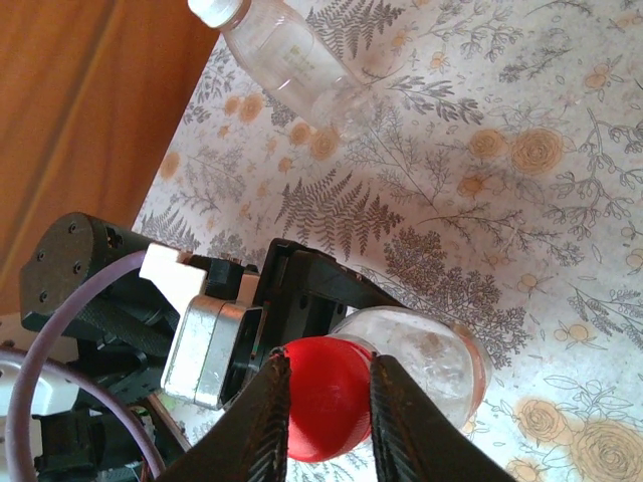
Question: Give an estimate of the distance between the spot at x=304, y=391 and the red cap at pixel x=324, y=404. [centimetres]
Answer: 0.6 centimetres.

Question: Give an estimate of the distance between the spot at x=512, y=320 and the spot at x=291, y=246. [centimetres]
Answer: 18.8 centimetres.

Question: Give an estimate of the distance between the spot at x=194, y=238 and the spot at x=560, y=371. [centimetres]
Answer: 44.3 centimetres.

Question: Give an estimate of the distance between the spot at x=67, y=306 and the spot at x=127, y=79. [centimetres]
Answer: 55.8 centimetres.

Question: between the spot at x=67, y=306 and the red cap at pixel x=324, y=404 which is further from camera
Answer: The spot at x=67, y=306.

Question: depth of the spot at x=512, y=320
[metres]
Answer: 0.297 metres.

